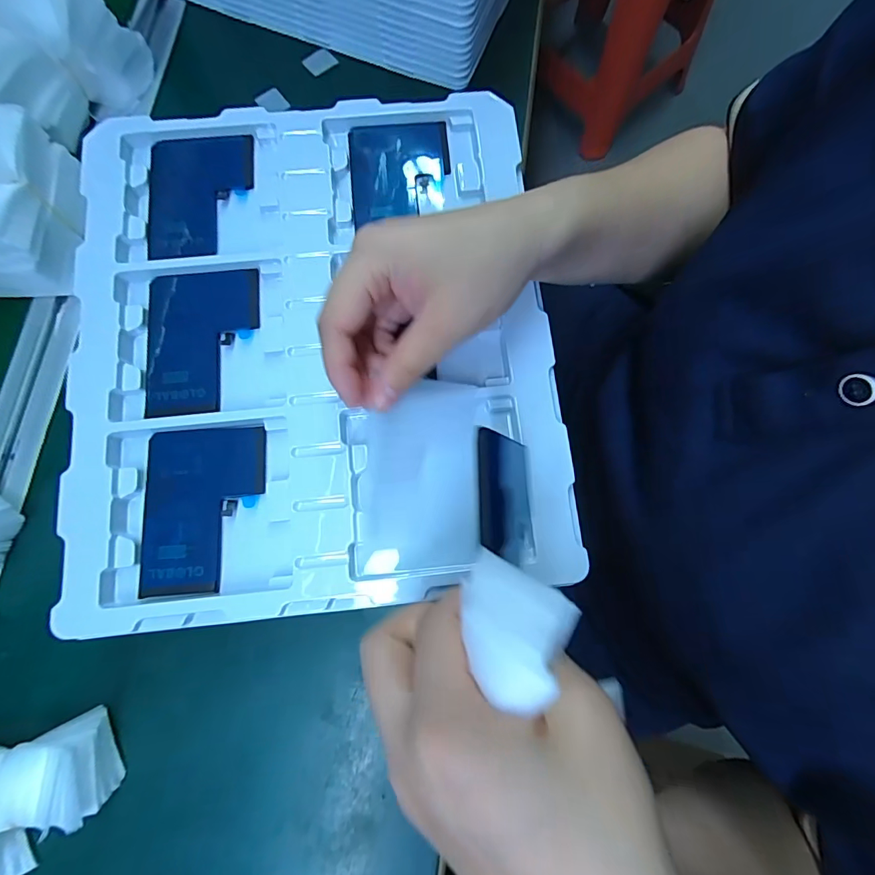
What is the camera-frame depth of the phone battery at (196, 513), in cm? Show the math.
Edge pixels: (201, 429), (201, 595)
Real span across the view ≈ 9.3 cm
Apparent span = 595 − 429 = 166 px
Focal length ≈ 460 px
Depth = focal length × real span ÷ apparent span = 460 × 9.3 ÷ 166 = 25.8 cm
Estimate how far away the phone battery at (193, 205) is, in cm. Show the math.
Edge pixels: (199, 137), (199, 256)
Real span across the view ≈ 7.7 cm
Apparent span = 256 − 137 = 119 px
Depth = focal length × real span ÷ apparent span = 460 × 7.7 ÷ 119 = 29.8 cm
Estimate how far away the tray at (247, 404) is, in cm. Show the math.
Edge pixels: (318, 109), (318, 614)
Real span across the view ≈ 31.2 cm
Apparent span = 614 − 109 = 505 px
Depth = focal length × real span ÷ apparent span = 460 × 31.2 ÷ 505 = 28.4 cm
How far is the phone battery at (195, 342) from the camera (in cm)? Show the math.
Edge pixels: (203, 272), (203, 413)
Real span across the view ≈ 8.5 cm
Apparent span = 413 − 272 = 141 px
Depth = focal length × real span ÷ apparent span = 460 × 8.5 ÷ 141 = 27.7 cm
